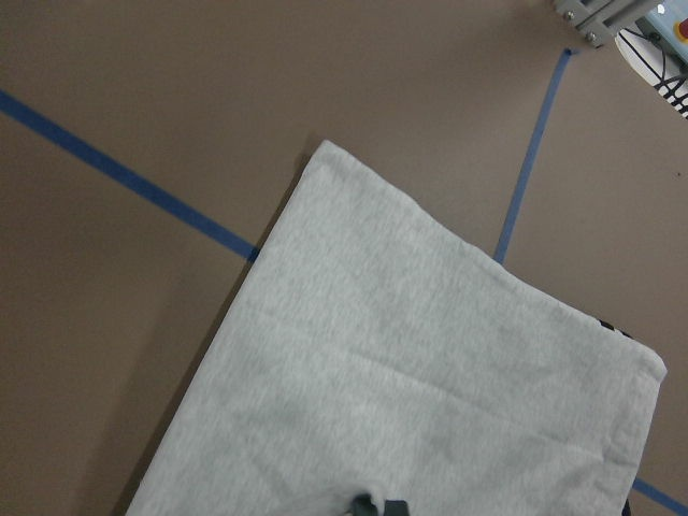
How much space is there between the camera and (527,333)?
0.392m

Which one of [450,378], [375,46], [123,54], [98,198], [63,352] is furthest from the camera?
[375,46]

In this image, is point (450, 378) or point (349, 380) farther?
point (450, 378)

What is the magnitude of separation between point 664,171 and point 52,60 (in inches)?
21.90

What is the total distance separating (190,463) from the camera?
27.2 cm

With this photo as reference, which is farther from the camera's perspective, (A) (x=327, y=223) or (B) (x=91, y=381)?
(A) (x=327, y=223)

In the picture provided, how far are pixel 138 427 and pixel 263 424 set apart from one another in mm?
69

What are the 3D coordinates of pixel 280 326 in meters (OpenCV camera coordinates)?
(-0.040, 0.041, 0.309)

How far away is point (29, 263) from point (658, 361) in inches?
19.37

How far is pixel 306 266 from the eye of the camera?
32.4cm

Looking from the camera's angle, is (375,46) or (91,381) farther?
(375,46)

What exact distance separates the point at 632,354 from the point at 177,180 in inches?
15.72

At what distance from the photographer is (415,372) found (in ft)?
1.122

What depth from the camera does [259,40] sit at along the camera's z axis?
0.347 m

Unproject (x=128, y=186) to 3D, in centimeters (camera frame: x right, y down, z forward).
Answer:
(-12.5, -4.3, 29.0)

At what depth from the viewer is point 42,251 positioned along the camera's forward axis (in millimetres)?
265

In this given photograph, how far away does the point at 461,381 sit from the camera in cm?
35.5

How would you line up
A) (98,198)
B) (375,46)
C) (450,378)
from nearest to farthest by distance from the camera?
(98,198)
(450,378)
(375,46)

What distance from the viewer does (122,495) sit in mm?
257

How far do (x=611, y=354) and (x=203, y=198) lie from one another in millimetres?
357

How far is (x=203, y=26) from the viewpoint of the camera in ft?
1.088

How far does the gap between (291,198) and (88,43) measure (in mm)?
152

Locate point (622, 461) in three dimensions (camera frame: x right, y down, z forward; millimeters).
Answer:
(226, 163, 403)
